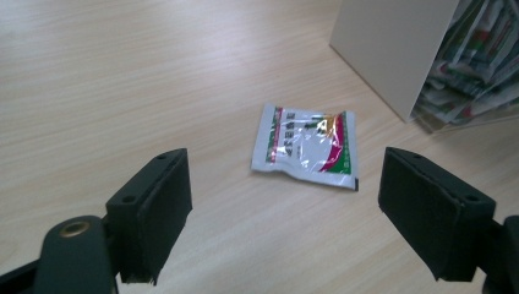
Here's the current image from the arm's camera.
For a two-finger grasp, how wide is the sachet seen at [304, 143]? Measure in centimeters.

7.9 cm

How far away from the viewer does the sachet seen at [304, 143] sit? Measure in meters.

0.210 m

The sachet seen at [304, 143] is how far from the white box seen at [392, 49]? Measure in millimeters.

112 mm

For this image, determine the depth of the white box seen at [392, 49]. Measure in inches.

8.8 in

